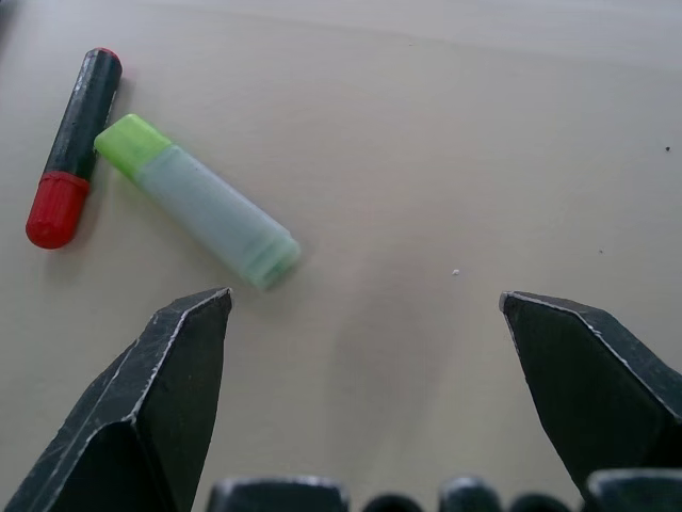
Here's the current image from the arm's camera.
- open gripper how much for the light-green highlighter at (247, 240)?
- Around 23 mm.
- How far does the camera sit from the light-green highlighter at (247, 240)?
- Around 151 mm.
